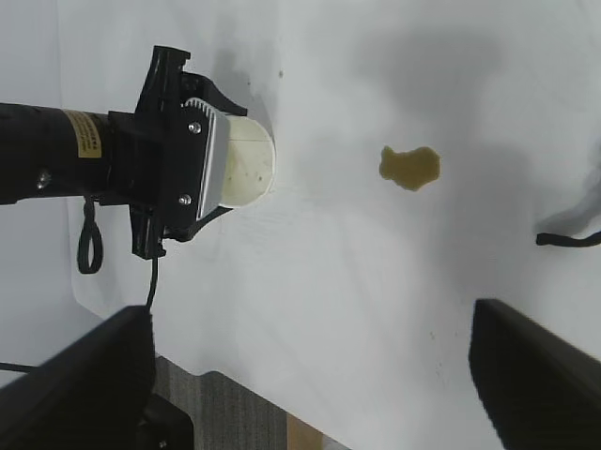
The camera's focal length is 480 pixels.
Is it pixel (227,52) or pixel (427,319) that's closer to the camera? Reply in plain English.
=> Pixel (427,319), by the look of it.
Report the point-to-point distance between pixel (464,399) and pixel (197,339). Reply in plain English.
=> Best guess: 313 mm.
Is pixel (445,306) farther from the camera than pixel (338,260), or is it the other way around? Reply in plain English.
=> Pixel (338,260), by depth.
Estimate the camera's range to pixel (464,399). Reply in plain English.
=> About 334 mm from the camera.
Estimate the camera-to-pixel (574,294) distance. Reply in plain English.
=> Roughly 284 mm.
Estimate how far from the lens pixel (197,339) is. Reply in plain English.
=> Roughly 546 mm.
